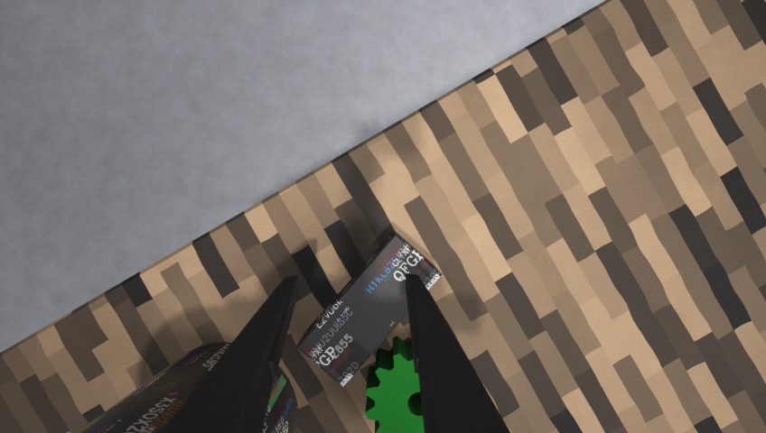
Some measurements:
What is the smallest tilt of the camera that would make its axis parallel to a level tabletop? 89°
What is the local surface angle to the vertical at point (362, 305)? 90°
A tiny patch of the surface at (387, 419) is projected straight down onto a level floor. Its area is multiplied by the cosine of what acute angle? 0°
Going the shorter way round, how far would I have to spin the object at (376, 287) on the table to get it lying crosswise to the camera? 49°
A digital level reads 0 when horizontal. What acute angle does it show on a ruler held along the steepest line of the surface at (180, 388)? 90°
